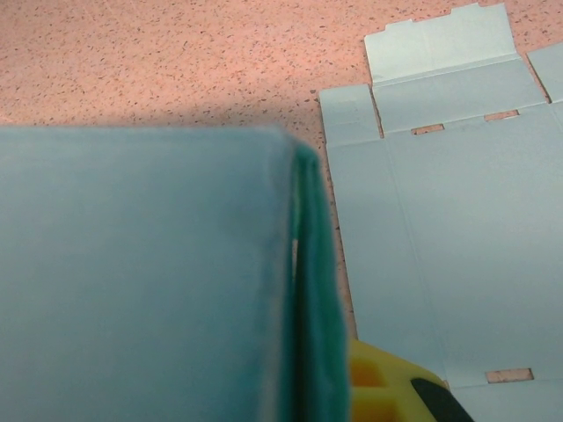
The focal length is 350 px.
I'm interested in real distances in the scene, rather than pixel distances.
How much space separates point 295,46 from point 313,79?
0.139ft

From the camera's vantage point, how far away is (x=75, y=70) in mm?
329

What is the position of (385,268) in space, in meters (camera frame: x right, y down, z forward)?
(0.057, 0.030, 0.191)

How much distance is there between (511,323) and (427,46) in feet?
0.61

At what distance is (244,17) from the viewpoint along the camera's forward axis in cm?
30.9

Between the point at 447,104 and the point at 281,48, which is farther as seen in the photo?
the point at 281,48

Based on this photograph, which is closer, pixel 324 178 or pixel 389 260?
pixel 389 260

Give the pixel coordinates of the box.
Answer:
[299, 290]

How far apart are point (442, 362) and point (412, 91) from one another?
0.17 m

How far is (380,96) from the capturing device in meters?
0.24

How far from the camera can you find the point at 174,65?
0.988 feet

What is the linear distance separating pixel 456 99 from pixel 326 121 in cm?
8.6

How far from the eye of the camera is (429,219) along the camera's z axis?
19.8 centimetres

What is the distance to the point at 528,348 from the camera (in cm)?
16.2

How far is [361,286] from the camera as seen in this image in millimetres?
190

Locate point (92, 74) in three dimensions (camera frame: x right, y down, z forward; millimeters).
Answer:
(-179, -132, 321)

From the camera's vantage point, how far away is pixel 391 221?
0.20 metres

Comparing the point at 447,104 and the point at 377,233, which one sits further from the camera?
the point at 447,104
